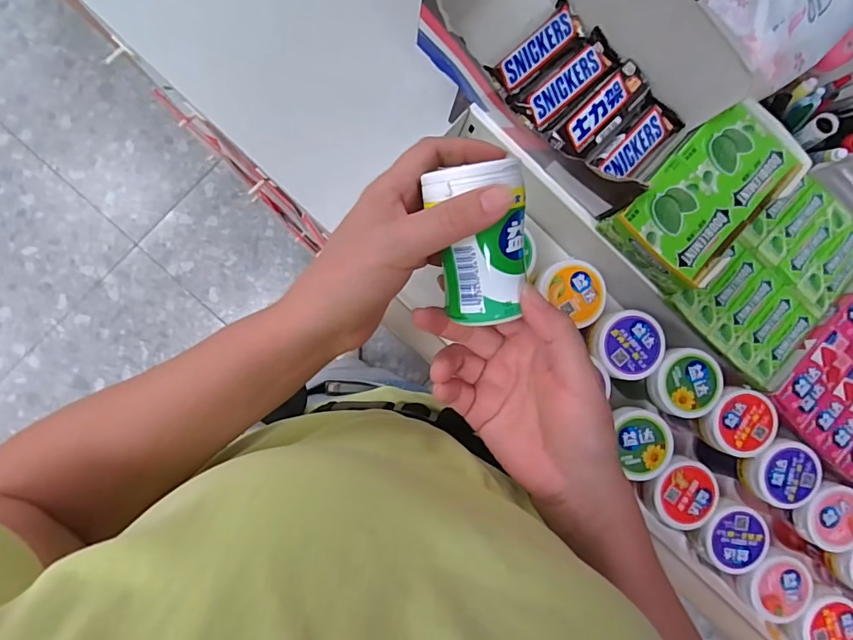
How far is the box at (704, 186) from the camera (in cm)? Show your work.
Endpoints: (638, 269), (784, 127)
Actual size ≈ 15.6 cm
Size in pixels = √((784 − 638)² + (269 − 127)²) = 204 px
Focal length ≈ 470 px
Distance from the camera = focal length × actual size ÷ size in pixels = 470 × 15.6 ÷ 204 = 35.9 cm
